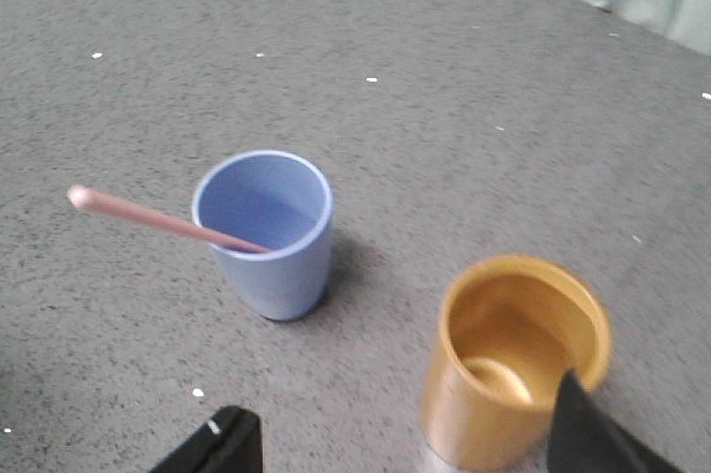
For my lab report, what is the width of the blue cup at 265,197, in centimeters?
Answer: My estimate is 7.5 centimeters.
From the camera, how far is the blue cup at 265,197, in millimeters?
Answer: Its depth is about 392 millimeters.
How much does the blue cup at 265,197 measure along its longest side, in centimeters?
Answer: I make the blue cup at 265,197 about 11.1 centimeters.
